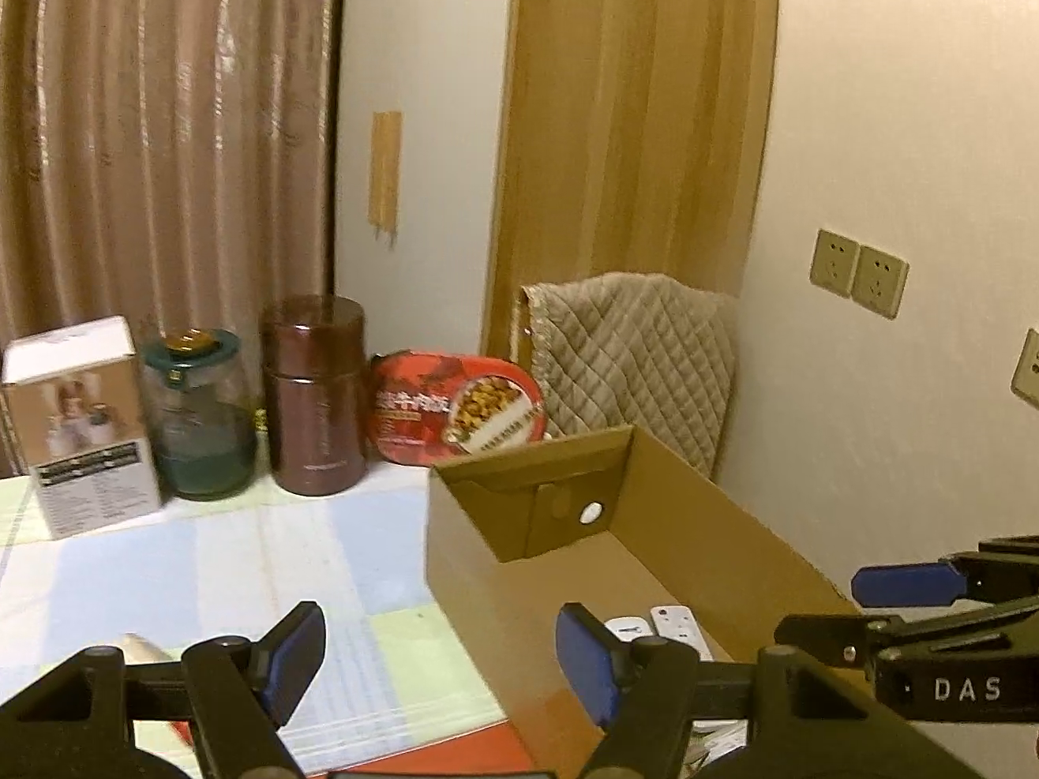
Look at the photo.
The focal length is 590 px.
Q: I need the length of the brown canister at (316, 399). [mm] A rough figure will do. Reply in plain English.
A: I make the brown canister at (316, 399) about 213 mm.
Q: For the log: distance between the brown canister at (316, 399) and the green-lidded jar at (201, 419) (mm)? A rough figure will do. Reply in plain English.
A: Close to 119 mm.
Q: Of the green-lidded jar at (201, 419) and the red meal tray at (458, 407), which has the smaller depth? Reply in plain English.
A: The closer one is the green-lidded jar.
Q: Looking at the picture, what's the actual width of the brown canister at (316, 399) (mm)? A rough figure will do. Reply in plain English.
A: Looks like 99 mm.
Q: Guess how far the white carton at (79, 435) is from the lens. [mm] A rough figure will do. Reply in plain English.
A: About 487 mm from the camera.
